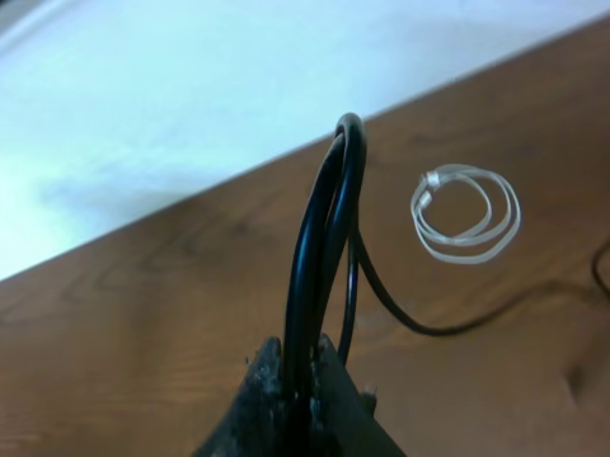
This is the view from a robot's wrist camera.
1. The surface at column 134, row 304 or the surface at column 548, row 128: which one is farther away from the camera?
The surface at column 134, row 304
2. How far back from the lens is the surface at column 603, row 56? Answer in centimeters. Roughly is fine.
55 centimeters
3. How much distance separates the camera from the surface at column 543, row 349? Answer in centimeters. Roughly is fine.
44 centimeters
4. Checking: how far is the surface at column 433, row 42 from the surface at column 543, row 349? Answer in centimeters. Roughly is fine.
41 centimeters
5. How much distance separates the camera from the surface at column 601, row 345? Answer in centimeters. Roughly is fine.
42 centimeters
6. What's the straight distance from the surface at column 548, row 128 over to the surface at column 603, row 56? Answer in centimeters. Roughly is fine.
12 centimeters
